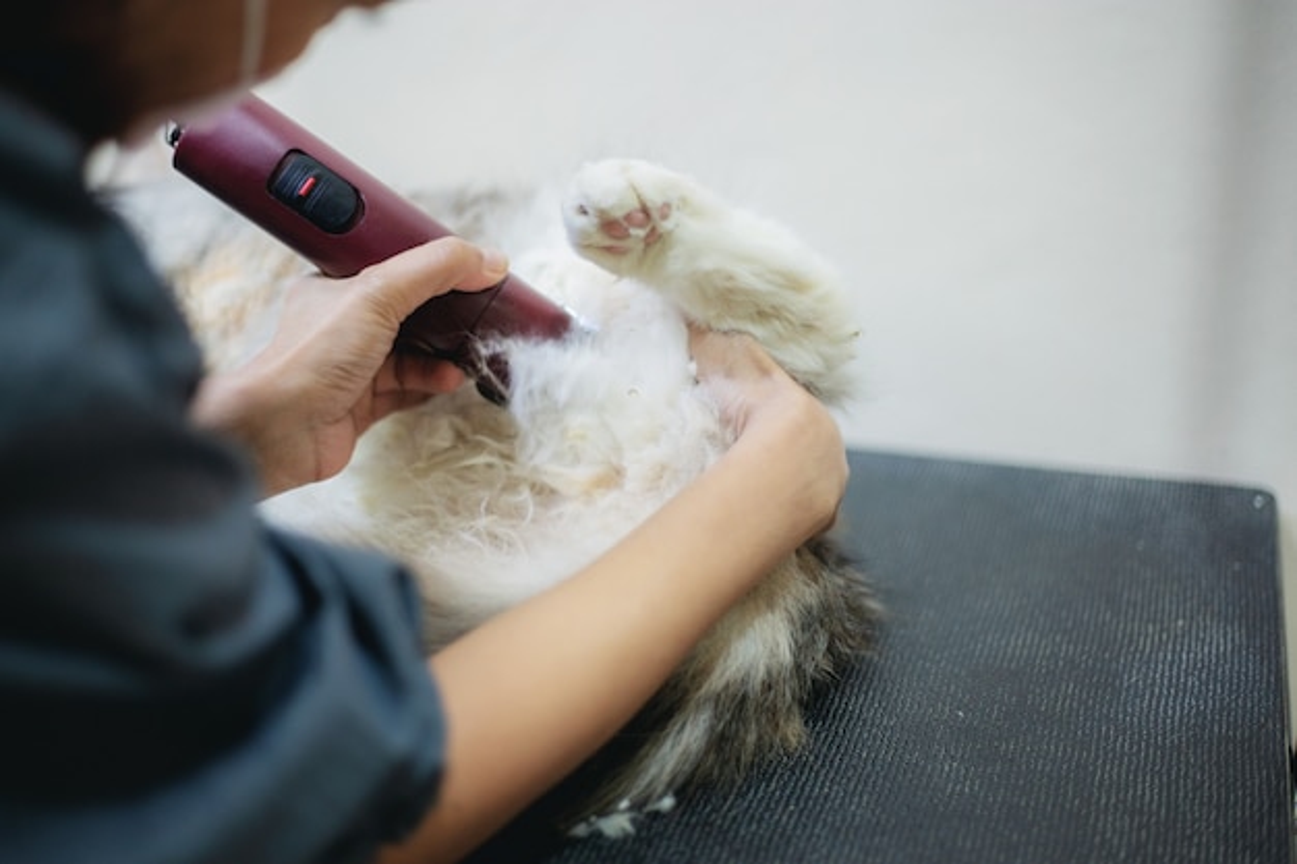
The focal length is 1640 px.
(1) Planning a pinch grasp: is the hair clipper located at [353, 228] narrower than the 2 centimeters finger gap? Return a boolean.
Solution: false
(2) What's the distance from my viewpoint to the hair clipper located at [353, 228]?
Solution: 23.7 inches
